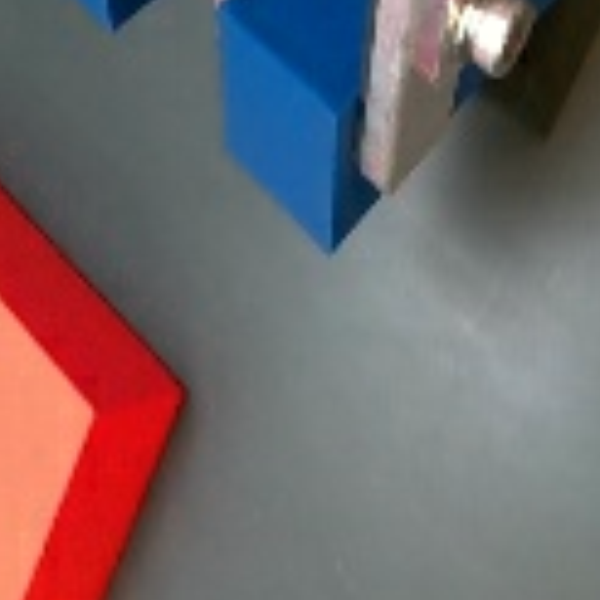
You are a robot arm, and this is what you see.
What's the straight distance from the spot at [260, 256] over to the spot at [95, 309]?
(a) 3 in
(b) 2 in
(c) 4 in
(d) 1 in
a
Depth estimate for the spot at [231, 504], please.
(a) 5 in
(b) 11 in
b
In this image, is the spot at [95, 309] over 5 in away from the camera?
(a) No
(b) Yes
b
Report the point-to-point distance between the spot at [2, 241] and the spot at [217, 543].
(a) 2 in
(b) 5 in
b
